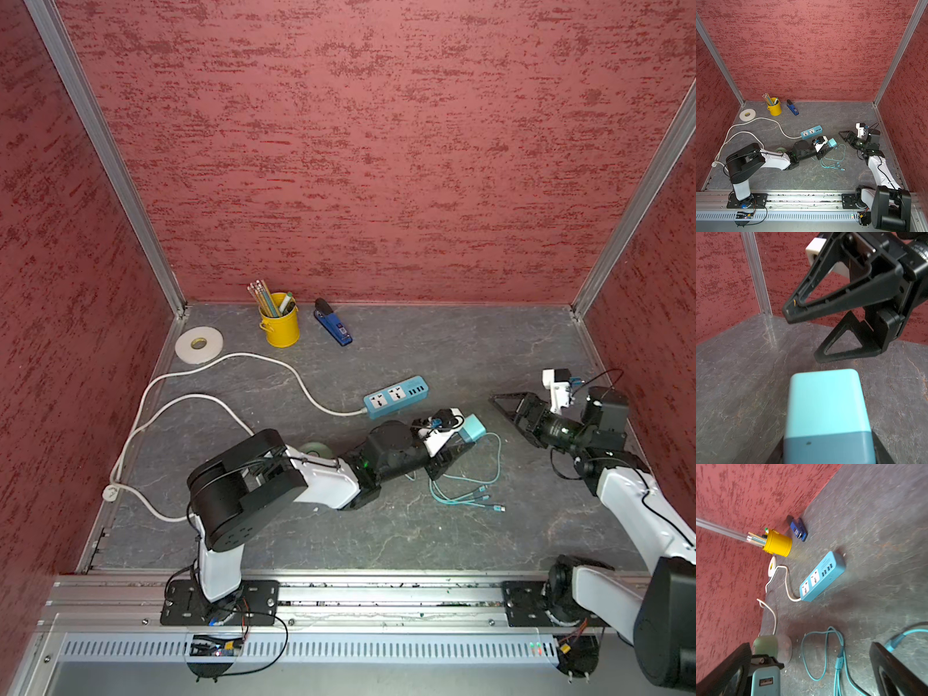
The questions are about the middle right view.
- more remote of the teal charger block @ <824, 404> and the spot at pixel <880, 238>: spot at pixel <880, 238>
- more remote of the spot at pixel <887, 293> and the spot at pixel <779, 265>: spot at pixel <779, 265>
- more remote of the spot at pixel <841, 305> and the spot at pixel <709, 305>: spot at pixel <709, 305>
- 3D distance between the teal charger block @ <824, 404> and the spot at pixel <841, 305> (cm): 6.1
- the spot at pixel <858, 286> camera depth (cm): 10.4
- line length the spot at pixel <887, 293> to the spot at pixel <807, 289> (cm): 5.6
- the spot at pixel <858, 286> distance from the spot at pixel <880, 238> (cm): 3.2
